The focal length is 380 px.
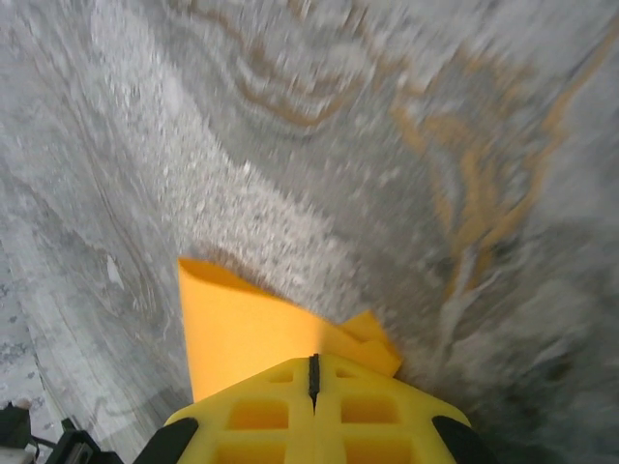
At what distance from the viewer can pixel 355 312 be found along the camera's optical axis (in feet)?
0.27

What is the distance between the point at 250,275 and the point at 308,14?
0.224 feet

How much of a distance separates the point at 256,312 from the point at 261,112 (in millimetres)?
53

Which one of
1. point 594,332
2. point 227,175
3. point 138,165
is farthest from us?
point 138,165

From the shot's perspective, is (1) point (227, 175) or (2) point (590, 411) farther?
(1) point (227, 175)

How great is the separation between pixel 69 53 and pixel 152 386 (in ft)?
0.56

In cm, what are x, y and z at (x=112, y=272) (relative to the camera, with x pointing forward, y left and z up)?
(20.5, 10.8, -2.2)

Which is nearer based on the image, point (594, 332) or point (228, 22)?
point (594, 332)

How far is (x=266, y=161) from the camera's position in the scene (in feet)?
0.30

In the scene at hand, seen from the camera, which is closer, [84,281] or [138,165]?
[138,165]

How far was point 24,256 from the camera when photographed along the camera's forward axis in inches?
17.46

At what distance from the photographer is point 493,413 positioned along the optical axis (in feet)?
0.22

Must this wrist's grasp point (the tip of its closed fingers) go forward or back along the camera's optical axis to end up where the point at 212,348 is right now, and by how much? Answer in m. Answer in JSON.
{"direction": "forward", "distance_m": 0.031}

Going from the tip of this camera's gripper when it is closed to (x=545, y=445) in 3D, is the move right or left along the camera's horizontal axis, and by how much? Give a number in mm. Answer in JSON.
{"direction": "right", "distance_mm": 37}

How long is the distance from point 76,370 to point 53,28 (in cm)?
33.3

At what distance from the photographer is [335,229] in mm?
82

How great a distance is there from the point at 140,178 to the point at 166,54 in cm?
5.3

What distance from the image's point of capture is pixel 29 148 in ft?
0.90

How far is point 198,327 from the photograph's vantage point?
5.02 inches

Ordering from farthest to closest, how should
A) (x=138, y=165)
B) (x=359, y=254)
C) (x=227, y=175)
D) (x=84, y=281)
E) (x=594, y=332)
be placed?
(x=84, y=281) → (x=138, y=165) → (x=227, y=175) → (x=359, y=254) → (x=594, y=332)

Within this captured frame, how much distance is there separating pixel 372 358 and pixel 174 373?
12.9cm

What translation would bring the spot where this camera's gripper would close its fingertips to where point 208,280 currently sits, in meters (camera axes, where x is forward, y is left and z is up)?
(0.024, 0.033, 0.020)

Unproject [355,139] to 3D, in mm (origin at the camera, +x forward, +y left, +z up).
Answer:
(72, -8, 18)

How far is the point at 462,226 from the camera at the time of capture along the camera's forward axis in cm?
6.1

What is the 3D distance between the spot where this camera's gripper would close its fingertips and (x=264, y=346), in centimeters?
1.9

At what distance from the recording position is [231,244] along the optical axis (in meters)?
0.11

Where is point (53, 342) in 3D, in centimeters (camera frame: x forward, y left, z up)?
(44.9, 30.9, -13.3)
